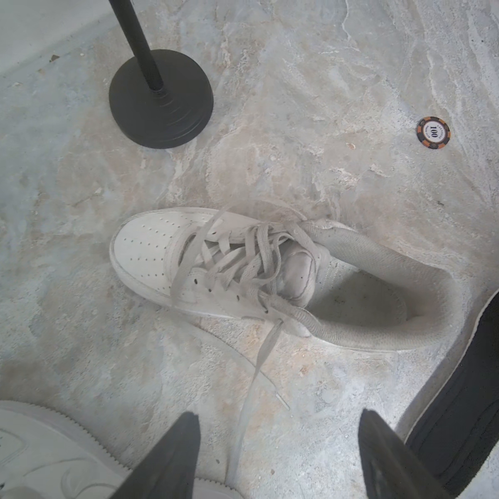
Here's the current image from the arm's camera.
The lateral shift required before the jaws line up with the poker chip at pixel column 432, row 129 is 18.1 cm right.
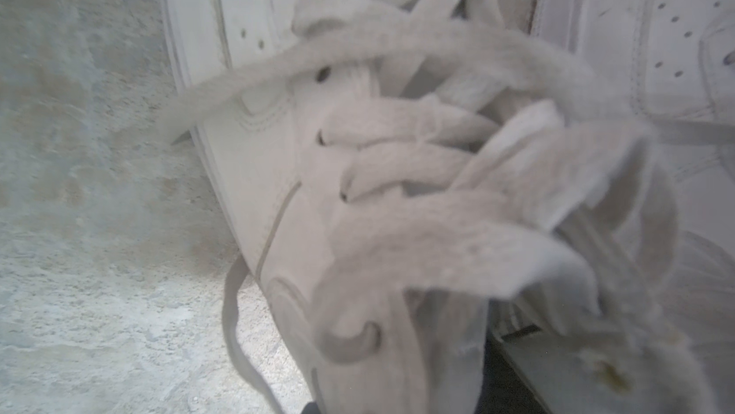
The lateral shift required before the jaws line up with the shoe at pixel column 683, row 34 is 11.5 cm right.
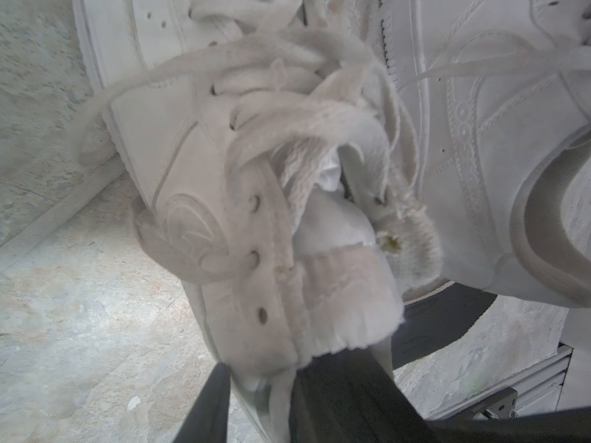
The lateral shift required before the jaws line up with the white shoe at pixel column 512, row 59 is 12.2 cm right.
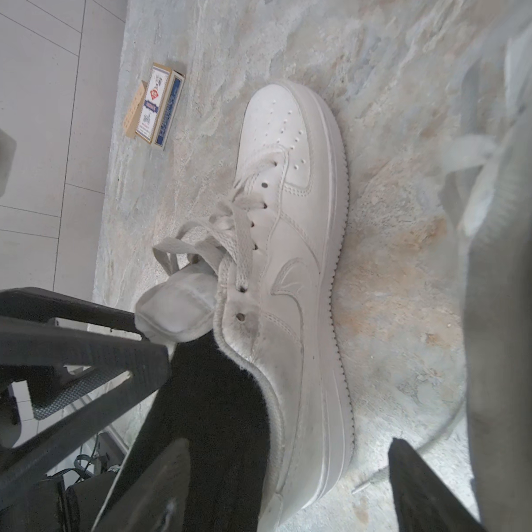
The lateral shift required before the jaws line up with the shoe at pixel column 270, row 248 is 1.2 cm left.
